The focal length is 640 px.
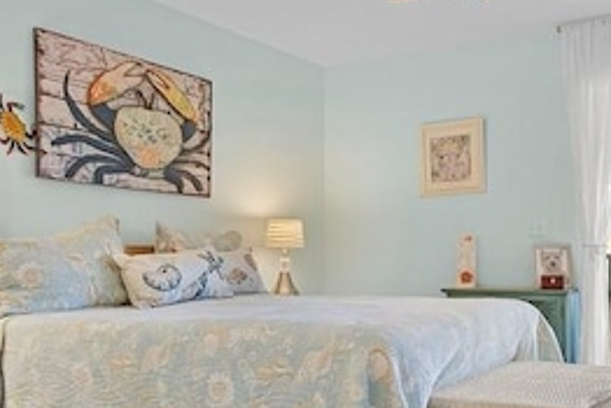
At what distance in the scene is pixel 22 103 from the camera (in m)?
3.77

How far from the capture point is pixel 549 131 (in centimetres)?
436

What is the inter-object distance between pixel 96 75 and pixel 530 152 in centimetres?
277

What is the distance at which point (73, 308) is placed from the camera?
3171 mm

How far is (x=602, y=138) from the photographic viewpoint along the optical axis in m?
4.02

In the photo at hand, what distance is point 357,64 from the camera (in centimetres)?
546

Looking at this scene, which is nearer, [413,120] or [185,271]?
[185,271]

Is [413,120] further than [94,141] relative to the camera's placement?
Yes

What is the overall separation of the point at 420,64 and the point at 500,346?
9.79 ft

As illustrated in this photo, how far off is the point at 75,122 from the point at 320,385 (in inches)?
99.0

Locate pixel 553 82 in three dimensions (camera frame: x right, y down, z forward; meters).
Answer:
(1.75, -0.86, 4.34)

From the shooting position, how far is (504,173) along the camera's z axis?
4576mm

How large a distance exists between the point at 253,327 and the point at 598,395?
4.03ft

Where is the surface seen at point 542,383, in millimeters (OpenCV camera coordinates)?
(869, 659, 2196)

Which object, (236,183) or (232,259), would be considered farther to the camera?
(236,183)

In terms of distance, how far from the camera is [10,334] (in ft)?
9.71

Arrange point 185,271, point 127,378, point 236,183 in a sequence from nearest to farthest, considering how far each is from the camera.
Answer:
point 127,378 < point 185,271 < point 236,183

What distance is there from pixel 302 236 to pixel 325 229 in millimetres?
767

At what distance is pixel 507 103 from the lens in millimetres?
4579

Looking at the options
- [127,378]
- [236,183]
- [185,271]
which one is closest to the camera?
[127,378]

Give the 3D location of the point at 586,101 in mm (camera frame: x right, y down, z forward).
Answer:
(1897, -702, 4105)

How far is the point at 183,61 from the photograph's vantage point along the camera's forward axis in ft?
14.9

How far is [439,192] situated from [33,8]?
9.05 feet
